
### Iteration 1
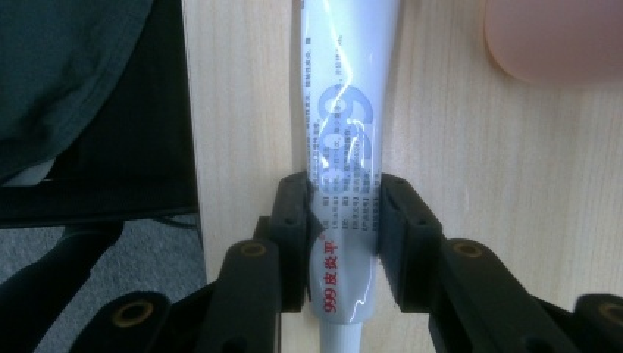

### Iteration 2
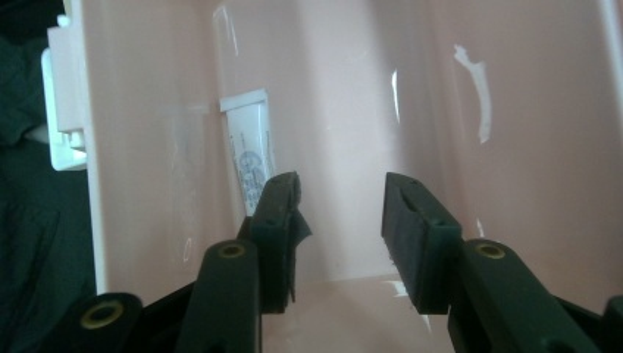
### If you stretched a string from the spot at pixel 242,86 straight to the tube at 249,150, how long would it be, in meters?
Best guess: 0.047 metres.

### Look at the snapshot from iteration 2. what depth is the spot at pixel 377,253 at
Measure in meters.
The spot at pixel 377,253 sits about 0.209 metres away.

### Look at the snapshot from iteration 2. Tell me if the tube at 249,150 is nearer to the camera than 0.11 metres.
No

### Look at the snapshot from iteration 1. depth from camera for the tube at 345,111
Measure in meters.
0.077 metres or so.

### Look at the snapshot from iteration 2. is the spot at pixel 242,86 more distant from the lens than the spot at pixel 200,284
Yes

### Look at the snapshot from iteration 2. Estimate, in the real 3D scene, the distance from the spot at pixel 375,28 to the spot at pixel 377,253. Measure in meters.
Approximately 0.147 metres.

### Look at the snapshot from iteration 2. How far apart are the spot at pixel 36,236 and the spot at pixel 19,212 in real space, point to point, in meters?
Close to 0.026 metres.

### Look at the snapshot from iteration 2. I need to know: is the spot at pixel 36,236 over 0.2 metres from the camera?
Yes

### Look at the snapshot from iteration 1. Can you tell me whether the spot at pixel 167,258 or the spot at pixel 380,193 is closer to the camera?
It looks like the spot at pixel 380,193 is nearer.

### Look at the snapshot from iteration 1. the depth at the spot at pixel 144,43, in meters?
Roughly 0.179 metres from the viewpoint.

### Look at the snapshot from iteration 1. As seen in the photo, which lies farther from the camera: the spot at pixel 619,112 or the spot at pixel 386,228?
It would be the spot at pixel 619,112.

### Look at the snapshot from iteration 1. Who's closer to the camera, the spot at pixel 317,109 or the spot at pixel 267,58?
The spot at pixel 317,109.

